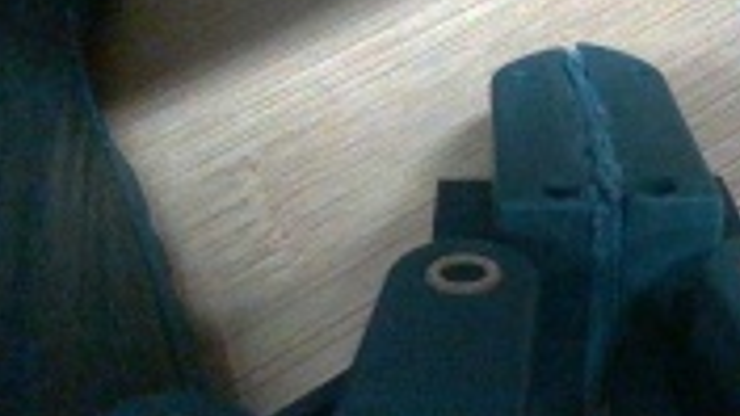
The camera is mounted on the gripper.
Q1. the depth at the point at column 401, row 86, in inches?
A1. 5.0 inches from the camera.

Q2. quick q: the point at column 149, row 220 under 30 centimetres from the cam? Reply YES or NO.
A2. YES

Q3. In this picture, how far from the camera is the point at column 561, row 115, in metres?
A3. The camera is 0.085 metres from the point at column 561, row 115.

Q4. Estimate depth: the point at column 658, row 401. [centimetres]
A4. Close to 8.0 centimetres.

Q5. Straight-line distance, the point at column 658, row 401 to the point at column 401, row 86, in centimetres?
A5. About 6.2 centimetres.

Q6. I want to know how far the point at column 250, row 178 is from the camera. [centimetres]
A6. Depth: 12.7 centimetres.

